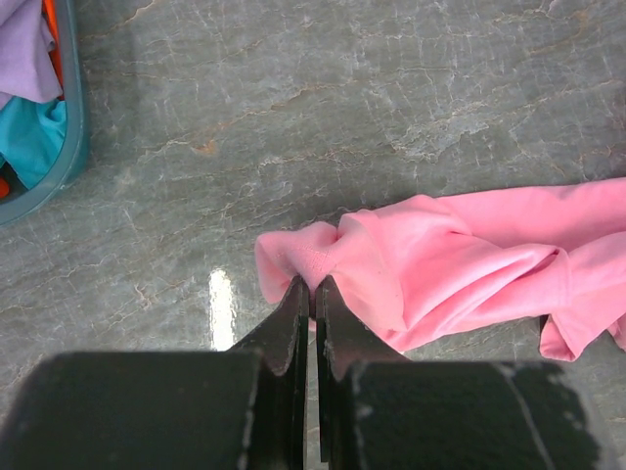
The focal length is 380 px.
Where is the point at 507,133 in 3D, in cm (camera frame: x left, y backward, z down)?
(-18.1, -36.6, -9.9)

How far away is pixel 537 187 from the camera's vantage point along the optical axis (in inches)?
14.09

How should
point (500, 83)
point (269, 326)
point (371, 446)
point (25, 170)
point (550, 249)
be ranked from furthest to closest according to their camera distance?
1. point (500, 83)
2. point (550, 249)
3. point (25, 170)
4. point (269, 326)
5. point (371, 446)

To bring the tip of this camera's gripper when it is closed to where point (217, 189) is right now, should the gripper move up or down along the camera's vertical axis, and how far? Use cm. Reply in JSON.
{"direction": "up", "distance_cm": 6.0}

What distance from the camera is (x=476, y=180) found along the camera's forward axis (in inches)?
14.24

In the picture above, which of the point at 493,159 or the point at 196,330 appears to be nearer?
the point at 196,330

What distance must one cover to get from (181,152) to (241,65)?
0.095m

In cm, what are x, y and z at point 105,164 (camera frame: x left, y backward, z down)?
(18.5, -33.0, -6.2)

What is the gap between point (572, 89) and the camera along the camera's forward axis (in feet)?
1.226

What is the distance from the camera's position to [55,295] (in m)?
0.323

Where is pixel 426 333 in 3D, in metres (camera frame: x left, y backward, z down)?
(-0.088, -0.310, 0.079)

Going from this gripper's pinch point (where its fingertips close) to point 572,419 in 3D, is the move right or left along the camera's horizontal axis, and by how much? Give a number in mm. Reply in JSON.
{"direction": "right", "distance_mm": 22}

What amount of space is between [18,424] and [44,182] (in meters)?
0.277

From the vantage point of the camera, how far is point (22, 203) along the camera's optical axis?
9.87 inches

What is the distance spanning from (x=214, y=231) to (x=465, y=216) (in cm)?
22.6

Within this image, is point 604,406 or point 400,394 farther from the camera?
point 604,406

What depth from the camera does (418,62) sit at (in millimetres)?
359

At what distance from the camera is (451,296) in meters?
0.308

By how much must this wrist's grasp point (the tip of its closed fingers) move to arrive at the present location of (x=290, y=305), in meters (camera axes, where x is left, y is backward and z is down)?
(0.006, 0.041, 0.001)

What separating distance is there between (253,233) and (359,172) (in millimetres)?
110

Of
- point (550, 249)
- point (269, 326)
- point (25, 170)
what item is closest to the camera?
point (269, 326)

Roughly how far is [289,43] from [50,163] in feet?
0.723

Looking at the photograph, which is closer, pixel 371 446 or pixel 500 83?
pixel 371 446

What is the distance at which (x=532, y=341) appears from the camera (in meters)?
0.363

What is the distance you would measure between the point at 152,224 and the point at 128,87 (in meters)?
0.122

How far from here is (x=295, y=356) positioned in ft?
0.243

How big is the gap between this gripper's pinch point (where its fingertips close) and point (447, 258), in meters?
0.195
